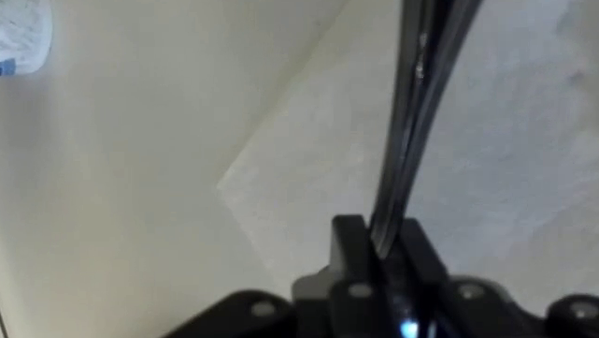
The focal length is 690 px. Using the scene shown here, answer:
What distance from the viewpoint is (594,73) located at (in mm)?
195

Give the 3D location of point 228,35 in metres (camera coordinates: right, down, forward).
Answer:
(-0.030, -0.055, 0.284)

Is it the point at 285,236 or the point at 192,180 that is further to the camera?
the point at 192,180

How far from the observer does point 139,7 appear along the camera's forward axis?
0.320 meters

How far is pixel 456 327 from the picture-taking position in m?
0.119

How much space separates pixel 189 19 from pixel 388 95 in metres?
0.106

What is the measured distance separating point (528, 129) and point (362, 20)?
6.9 centimetres

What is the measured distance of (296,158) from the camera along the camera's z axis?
0.875ft

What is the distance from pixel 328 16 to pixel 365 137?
46 mm

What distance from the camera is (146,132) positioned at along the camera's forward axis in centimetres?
32.7

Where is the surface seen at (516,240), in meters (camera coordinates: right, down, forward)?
(0.066, 0.022, 0.214)

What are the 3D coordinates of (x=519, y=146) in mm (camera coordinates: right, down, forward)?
(65, -7, 211)

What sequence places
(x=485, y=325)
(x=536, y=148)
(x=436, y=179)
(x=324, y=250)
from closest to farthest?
(x=485, y=325) < (x=536, y=148) < (x=436, y=179) < (x=324, y=250)

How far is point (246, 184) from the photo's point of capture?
287 millimetres

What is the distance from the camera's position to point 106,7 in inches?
13.27

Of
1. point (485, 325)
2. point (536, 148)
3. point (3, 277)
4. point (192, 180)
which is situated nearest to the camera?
point (485, 325)

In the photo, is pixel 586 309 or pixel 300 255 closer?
pixel 586 309

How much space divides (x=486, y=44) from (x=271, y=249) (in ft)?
0.391

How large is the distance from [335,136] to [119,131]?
5.41 inches

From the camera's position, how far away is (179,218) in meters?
0.319

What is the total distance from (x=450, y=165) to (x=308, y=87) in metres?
0.064

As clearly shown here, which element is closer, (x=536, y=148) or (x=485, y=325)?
(x=485, y=325)

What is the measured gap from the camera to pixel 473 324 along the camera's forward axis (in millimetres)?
118
